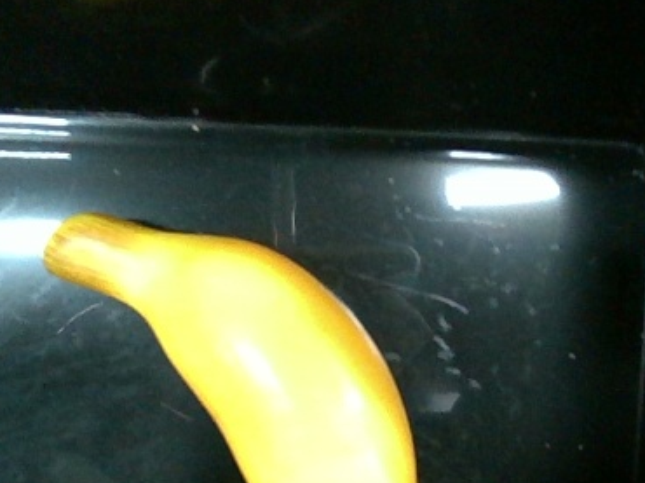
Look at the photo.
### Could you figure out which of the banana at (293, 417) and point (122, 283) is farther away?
Point (122, 283) is deeper.

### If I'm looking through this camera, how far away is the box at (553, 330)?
Looks like 17.3 centimetres.

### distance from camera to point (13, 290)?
Close to 17.5 centimetres.

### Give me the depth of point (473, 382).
I'd say 17.3 centimetres.

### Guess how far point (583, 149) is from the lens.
Maybe 17.4 centimetres.

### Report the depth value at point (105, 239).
The camera is 16.1 centimetres from point (105, 239).

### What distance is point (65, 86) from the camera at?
The camera is 16.0 centimetres from point (65, 86).

